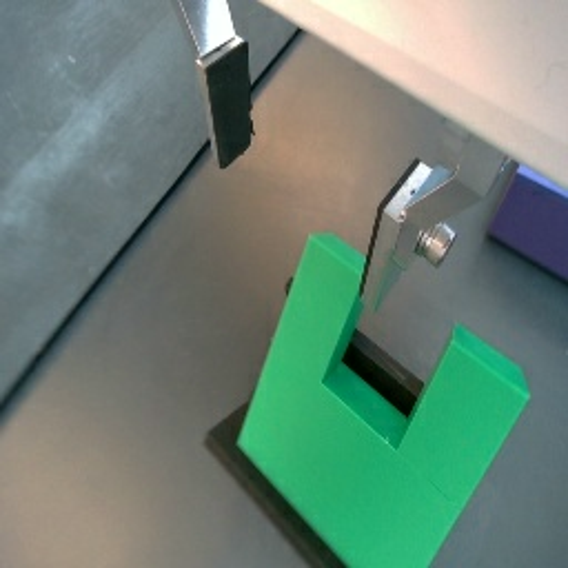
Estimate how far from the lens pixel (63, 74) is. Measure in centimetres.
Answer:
26.7 cm
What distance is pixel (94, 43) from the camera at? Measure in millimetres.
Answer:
276 mm
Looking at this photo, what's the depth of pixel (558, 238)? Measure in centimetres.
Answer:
21.7 cm
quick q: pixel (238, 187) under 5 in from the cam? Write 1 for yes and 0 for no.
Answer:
0
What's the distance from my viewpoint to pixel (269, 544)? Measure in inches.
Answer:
8.0 in
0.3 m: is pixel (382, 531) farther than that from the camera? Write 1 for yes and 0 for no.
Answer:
0
